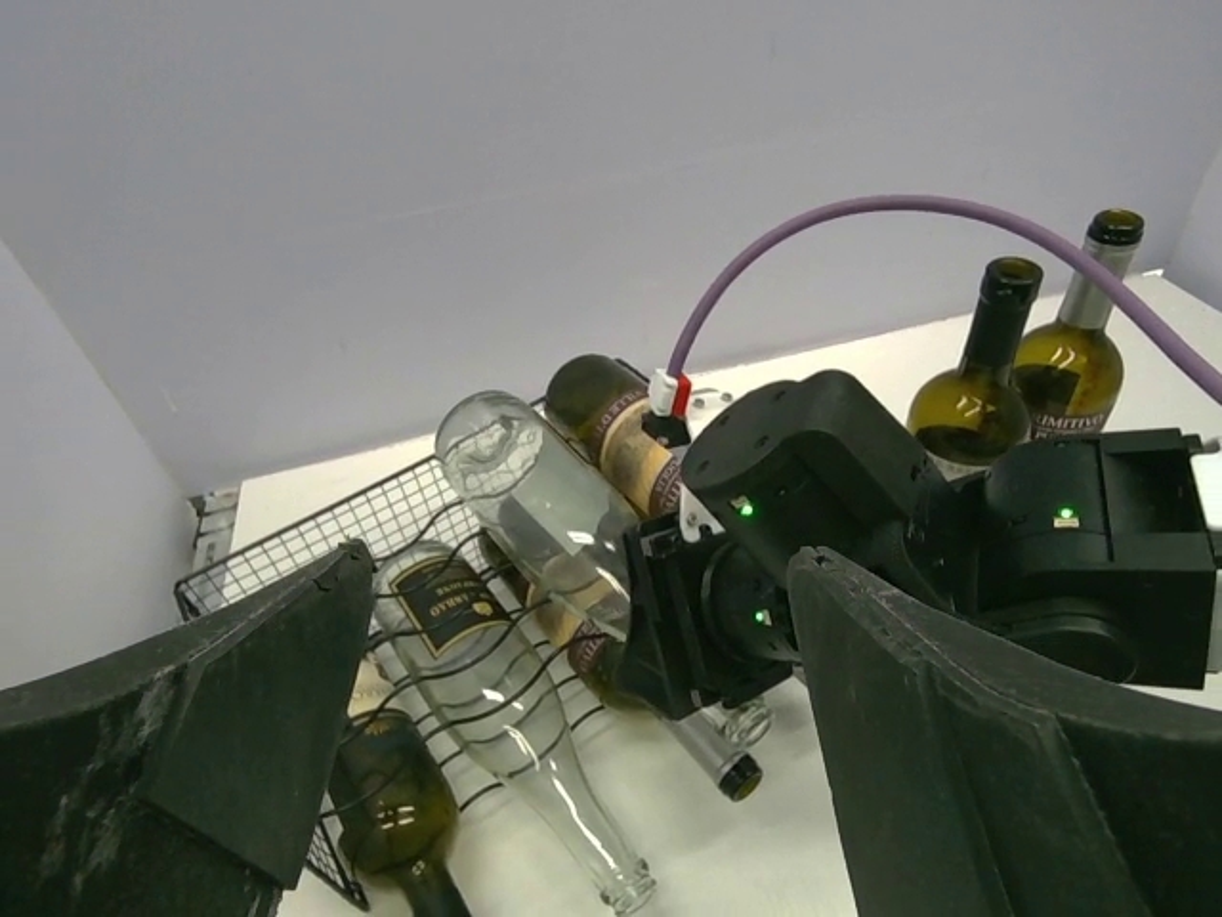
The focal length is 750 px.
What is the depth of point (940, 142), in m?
0.75
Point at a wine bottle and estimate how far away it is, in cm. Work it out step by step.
Location: (392, 797)
Edges: (334, 805), (446, 782)
Apparent size = sqrt((446 - 334)^2 + (805 - 782)^2) = 114 px
Real size ≈ 6.8 cm
Depth = focal length * real size / apparent size = 750 * 6.8 / 114 = 44.7 cm
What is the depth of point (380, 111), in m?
0.61
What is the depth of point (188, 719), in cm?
8.5
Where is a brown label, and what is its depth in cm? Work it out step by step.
Location: (447, 602)
Edges: (413, 623), (482, 581)
Apparent size = sqrt((482 - 413)^2 + (623 - 581)^2) = 81 px
Real size ≈ 5.8 cm
Depth = focal length * real size / apparent size = 750 * 5.8 / 81 = 53.7 cm
